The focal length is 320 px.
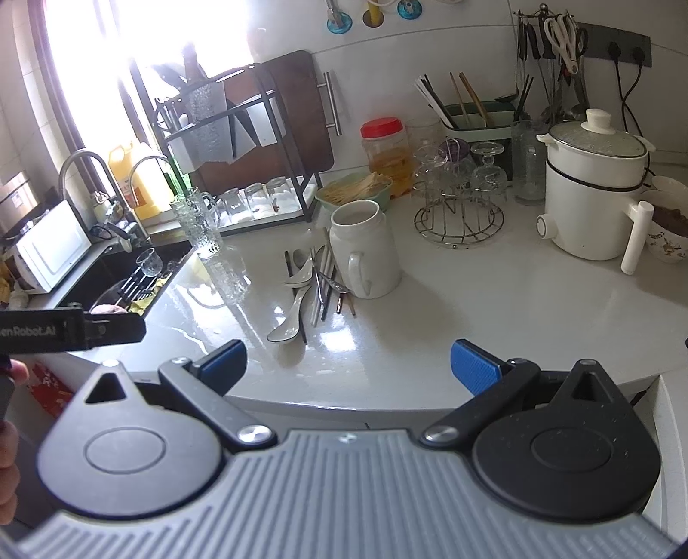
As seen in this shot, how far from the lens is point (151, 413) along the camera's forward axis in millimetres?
55

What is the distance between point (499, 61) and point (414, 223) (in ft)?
1.425

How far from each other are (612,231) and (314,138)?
2.050 ft

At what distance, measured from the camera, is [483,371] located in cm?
10.1

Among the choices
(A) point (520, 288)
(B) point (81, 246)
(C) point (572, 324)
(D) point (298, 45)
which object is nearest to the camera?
(C) point (572, 324)

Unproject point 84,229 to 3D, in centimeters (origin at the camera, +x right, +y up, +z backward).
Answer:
(-119.4, 17.6, -106.0)

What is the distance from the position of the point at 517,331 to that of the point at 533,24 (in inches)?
24.11

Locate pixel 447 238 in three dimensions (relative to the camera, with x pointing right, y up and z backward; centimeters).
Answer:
(17.6, 5.4, -54.9)

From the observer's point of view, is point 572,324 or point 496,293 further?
point 496,293

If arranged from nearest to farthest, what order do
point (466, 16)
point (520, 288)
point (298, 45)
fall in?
point (520, 288), point (466, 16), point (298, 45)

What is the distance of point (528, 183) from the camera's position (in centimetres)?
50.0

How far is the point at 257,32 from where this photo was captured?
592 mm

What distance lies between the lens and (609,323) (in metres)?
0.319

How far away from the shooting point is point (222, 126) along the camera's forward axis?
0.597 metres

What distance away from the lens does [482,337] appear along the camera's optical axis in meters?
0.375

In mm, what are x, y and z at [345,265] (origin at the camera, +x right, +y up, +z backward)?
(-6, 5, -453)

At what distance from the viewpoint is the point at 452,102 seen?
62.3 centimetres

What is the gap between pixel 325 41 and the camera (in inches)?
23.31

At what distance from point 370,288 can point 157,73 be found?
25.94 inches

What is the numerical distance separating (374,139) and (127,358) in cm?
69.7

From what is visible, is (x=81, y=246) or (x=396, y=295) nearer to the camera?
(x=396, y=295)

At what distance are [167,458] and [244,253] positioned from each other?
686 millimetres

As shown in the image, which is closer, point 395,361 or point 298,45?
point 395,361
